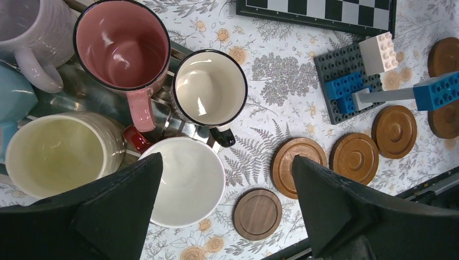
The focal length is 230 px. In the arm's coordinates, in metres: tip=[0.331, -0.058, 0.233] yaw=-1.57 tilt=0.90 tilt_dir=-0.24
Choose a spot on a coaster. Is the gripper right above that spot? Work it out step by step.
Coaster: at (257, 216)
Spot straight below the gripper: (195, 146)
Offset right in the picture ≈ 0.114 m
Offset up in the picture ≈ -0.125 m
Picture right, in the arm's axes = (cos(yaw), sin(yaw)) = (cos(-1.57), sin(-1.57)) = (0.001, -1.000)
Picture up, in the arm's axes = (-sin(yaw), cos(yaw)) = (1.000, 0.001)
Move = offset right * picture right + offset up * picture up = 0.114 * (0.001, -1.000) + (-0.125) * (1.000, 0.001) = (-0.125, -0.114) m
Target = tip + move = (0.331, -0.058) + (-0.125, -0.114) = (0.206, -0.172) m
Length of the move = sqrt((-0.125)^2 + (-0.114)^2) = 0.169 m
Lined up (within 0.02 m)? 0.169 >= 0.02, so no
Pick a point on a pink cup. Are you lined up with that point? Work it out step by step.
Pink cup: at (122, 40)
Spot straight below the gripper: (195, 146)
Offset right in the picture ≈ -0.091 m
Offset up in the picture ≈ 0.137 m
Picture right, in the arm's axes = (cos(yaw), sin(yaw)) = (cos(-1.57), sin(-1.57)) = (0.001, -1.000)
Picture up, in the arm's axes = (-sin(yaw), cos(yaw)) = (1.000, 0.001)
Move = offset right * picture right + offset up * picture up = -0.091 * (0.001, -1.000) + 0.137 * (1.000, 0.001) = (0.137, 0.091) m
Target = tip + move = (0.331, -0.058) + (0.137, 0.091) = (0.468, 0.033) m
Length of the move = sqrt(0.137^2 + 0.091^2) = 0.164 m
Lined up (within 0.02 m)? 0.164 >= 0.02, so no
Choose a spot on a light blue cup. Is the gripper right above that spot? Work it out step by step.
Light blue cup: at (18, 97)
Spot straight below the gripper: (195, 146)
Offset right in the picture ≈ -0.187 m
Offset up in the picture ≈ 0.054 m
Picture right, in the arm's axes = (cos(yaw), sin(yaw)) = (cos(-1.57), sin(-1.57)) = (0.001, -1.000)
Picture up, in the arm's axes = (-sin(yaw), cos(yaw)) = (1.000, 0.001)
Move = offset right * picture right + offset up * picture up = -0.187 * (0.001, -1.000) + 0.054 * (1.000, 0.001) = (0.054, 0.187) m
Target = tip + move = (0.331, -0.058) + (0.054, 0.187) = (0.385, 0.129) m
Length of the move = sqrt(0.054^2 + 0.187^2) = 0.195 m
Lined up (within 0.02 m)? 0.195 >= 0.02, so no
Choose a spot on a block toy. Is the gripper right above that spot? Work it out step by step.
Block toy: at (376, 46)
Spot straight below the gripper: (195, 146)
Offset right in the picture ≈ 0.315 m
Offset up in the picture ≈ 0.166 m
Picture right, in the arm's axes = (cos(yaw), sin(yaw)) = (cos(-1.57), sin(-1.57)) = (0.001, -1.000)
Picture up, in the arm's axes = (-sin(yaw), cos(yaw)) = (1.000, 0.001)
Move = offset right * picture right + offset up * picture up = 0.315 * (0.001, -1.000) + 0.166 * (1.000, 0.001) = (0.166, -0.315) m
Target = tip + move = (0.331, -0.058) + (0.166, -0.315) = (0.497, -0.373) m
Length of the move = sqrt(0.166^2 + (-0.315)^2) = 0.356 m
Lined up (within 0.02 m)? 0.356 >= 0.02, so no
